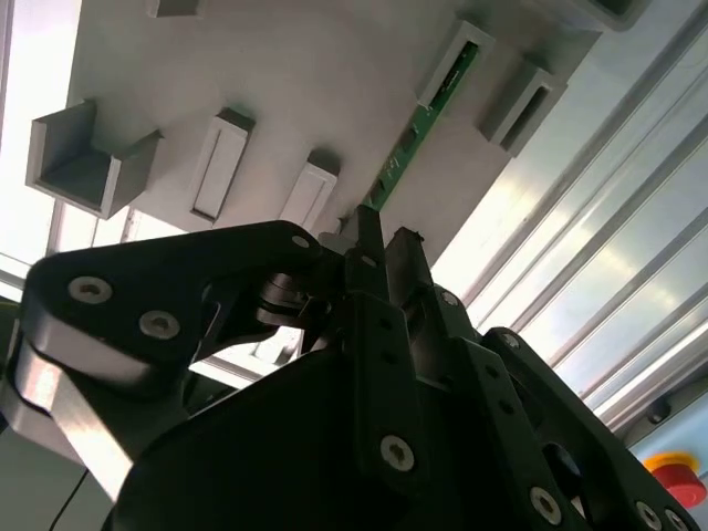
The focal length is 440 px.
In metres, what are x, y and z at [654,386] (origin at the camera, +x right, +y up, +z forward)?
(0.209, -0.086, 0.300)

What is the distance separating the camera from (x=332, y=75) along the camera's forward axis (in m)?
0.200

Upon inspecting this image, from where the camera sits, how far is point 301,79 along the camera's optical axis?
20.1cm

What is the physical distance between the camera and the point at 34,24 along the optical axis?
0.661ft

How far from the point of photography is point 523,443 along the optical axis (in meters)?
0.077

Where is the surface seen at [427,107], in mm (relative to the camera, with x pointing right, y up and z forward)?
(33, 67, 191)

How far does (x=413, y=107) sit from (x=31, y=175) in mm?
174

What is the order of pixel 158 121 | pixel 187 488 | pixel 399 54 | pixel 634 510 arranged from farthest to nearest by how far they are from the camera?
pixel 158 121 → pixel 399 54 → pixel 634 510 → pixel 187 488

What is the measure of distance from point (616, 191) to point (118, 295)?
0.792 feet

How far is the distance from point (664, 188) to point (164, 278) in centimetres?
24.9

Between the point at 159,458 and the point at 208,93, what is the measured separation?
187 millimetres

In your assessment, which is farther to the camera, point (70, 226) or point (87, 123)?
point (70, 226)

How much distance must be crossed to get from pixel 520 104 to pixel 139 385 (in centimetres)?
17.6

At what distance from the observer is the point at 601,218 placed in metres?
0.238

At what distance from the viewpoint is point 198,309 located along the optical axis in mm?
80

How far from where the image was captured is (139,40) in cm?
19.6

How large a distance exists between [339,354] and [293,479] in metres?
0.031

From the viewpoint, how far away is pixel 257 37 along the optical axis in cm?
19.3

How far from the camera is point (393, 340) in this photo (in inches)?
3.54

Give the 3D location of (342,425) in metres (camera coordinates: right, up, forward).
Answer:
(-0.002, -0.027, 0.073)

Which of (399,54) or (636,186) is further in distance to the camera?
(636,186)

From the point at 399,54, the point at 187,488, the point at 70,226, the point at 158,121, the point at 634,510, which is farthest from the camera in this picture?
the point at 70,226

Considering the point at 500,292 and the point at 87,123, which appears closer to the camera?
the point at 87,123
